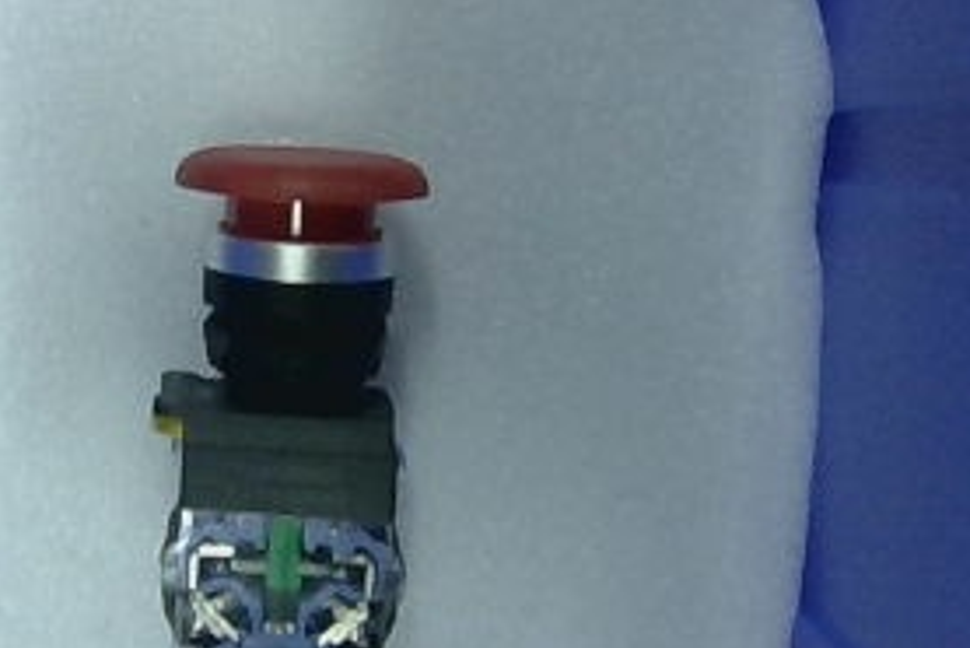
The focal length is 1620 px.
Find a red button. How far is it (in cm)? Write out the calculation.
Position in the image: (299, 194)
Edge pixels: (189, 188), (396, 200)
Apparent span = sqrt((396 - 189)**2 + (200 - 188)**2) = 207 px
Real span ~ 3.0 cm
Distance from the camera = focal length * real span / apparent span = 1620 * 3.0 / 207 = 23.5 cm
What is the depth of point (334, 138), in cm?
26.6
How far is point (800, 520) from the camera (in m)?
0.27
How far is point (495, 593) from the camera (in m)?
0.28
